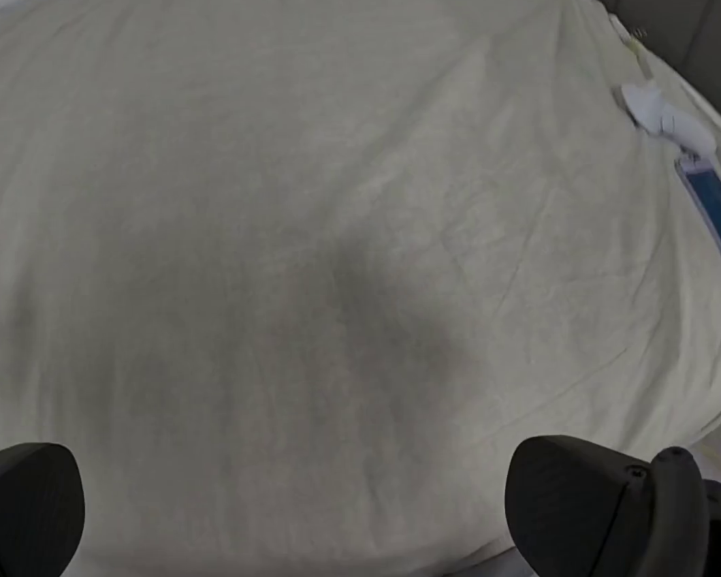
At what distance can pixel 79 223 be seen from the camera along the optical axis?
24.4cm

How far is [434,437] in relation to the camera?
0.683 feet

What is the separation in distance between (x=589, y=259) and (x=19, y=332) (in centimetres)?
42.1

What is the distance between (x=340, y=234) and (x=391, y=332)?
0.07 meters

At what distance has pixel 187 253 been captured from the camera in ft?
0.80

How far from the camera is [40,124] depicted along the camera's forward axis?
11.31 inches

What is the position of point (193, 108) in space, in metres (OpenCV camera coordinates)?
(-0.150, -0.164, 0.303)

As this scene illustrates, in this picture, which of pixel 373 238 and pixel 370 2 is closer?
pixel 373 238

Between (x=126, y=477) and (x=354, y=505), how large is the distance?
0.427 ft

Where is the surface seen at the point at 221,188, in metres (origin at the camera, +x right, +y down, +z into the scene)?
(-0.102, -0.074, 0.268)

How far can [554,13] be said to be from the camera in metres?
0.41

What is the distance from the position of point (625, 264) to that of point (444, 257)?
153 millimetres

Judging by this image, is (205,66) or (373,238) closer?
(373,238)

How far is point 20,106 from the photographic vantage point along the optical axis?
0.30 meters

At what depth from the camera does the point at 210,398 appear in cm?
20.6

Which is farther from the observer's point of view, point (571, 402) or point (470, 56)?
point (470, 56)

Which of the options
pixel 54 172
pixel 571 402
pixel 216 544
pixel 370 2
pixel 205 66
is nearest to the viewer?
pixel 216 544

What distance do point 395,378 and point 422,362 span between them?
19mm

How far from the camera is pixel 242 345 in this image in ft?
0.73

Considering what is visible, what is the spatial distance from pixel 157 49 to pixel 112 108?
113mm

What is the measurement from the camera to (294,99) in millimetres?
313

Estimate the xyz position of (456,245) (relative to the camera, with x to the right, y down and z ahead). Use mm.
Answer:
(66, -28, 261)

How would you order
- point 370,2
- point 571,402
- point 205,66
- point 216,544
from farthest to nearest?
point 370,2, point 205,66, point 571,402, point 216,544
